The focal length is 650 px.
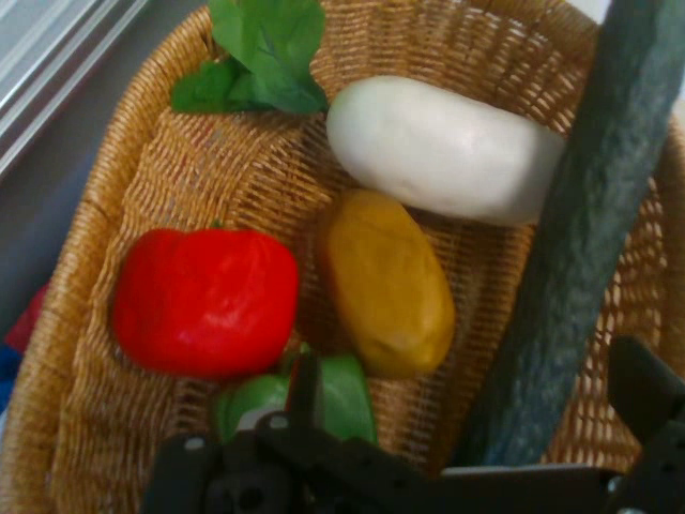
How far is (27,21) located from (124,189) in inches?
8.86

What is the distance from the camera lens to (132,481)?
29.2cm

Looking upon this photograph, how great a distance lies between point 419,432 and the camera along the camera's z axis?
1.038ft

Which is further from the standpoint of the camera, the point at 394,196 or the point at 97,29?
the point at 97,29

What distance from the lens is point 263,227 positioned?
340 mm

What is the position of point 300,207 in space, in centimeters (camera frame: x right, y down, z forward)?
(-2.3, -2.6, 34.4)

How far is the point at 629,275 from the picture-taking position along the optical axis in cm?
31.1

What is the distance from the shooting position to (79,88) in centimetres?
49.1

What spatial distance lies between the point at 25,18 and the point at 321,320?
29.8 centimetres

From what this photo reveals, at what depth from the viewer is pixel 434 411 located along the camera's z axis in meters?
0.319

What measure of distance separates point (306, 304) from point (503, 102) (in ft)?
0.519

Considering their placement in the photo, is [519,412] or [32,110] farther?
[32,110]

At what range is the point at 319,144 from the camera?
356 mm

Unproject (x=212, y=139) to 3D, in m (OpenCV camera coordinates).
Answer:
(-0.068, -0.061, 0.340)

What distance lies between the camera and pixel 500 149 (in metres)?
0.303

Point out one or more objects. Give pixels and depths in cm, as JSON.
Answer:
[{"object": "red pepper", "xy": [206, 301], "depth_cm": 25.9}, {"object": "green pepper", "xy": [343, 399], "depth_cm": 26.7}, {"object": "potato", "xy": [387, 281], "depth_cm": 27.6}, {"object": "radish", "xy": [441, 148], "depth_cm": 30.3}, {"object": "cucumber", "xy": [583, 246], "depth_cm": 26.7}]

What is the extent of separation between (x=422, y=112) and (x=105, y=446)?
208mm

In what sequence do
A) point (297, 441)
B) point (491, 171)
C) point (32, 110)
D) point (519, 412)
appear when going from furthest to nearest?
point (32, 110), point (491, 171), point (519, 412), point (297, 441)
